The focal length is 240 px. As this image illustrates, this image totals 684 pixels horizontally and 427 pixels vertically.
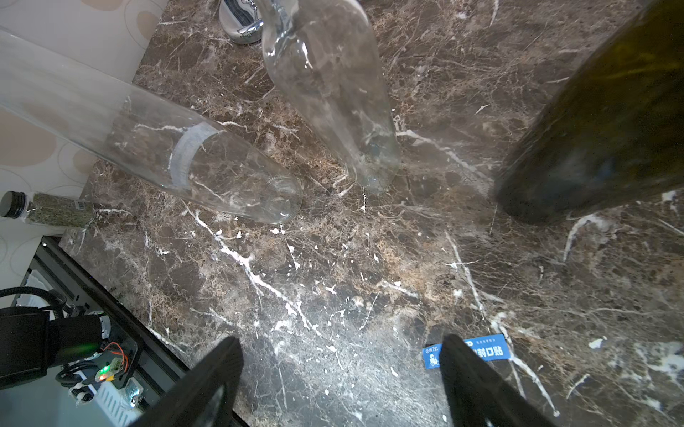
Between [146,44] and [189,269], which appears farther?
[146,44]

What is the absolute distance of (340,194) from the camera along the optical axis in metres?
0.32

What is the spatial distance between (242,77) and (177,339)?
0.41 metres

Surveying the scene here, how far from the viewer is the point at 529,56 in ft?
0.89

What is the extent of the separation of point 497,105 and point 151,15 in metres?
0.78

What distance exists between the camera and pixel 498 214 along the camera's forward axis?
25.2 centimetres

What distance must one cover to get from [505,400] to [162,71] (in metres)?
0.69

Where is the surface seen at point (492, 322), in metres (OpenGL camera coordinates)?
(0.150, -0.101, -0.236)

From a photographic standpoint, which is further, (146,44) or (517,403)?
(146,44)

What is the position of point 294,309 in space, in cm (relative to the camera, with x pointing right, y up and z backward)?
(-6.0, -11.7, -30.7)

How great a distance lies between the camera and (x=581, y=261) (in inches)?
8.77

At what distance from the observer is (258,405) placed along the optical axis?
0.30 m

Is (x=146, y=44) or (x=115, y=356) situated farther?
(x=146, y=44)

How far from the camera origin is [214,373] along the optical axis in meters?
0.07

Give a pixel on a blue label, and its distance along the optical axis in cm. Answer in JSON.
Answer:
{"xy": [485, 348], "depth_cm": 23.4}

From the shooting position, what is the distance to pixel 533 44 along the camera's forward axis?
0.27 m

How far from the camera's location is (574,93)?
130 millimetres

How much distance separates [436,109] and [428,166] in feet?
0.23
